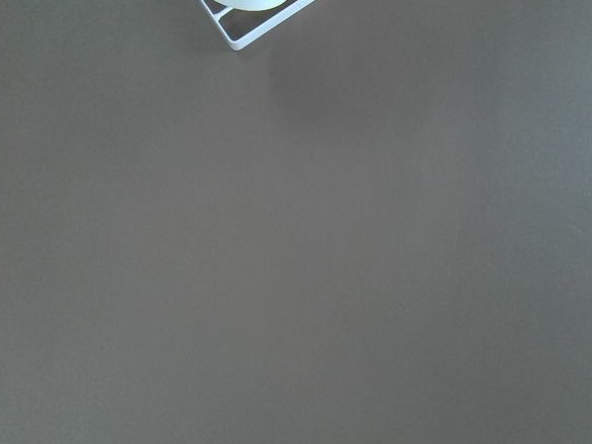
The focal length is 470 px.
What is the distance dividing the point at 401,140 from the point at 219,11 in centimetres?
17.2

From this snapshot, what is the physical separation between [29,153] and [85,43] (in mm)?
95

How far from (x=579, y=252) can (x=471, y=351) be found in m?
0.11

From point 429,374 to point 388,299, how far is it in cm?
6.5

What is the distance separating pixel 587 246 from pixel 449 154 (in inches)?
5.05

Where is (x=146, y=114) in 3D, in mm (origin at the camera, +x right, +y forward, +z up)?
(-115, 363, 83)

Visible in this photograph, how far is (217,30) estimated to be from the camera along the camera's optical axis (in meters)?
0.36

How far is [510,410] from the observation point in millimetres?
355

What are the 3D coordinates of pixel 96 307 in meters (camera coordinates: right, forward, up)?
(-0.151, 0.357, -0.065)

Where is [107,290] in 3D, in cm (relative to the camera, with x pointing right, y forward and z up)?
(-14.3, 35.8, -5.2)

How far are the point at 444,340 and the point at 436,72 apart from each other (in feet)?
0.68

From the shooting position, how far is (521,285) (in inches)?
14.12

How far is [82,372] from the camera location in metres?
0.36

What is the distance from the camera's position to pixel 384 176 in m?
0.36

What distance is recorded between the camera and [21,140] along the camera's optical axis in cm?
36.2

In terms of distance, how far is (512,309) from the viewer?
35.8cm

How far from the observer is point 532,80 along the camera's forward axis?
1.197 feet

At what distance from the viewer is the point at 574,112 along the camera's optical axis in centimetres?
36.4
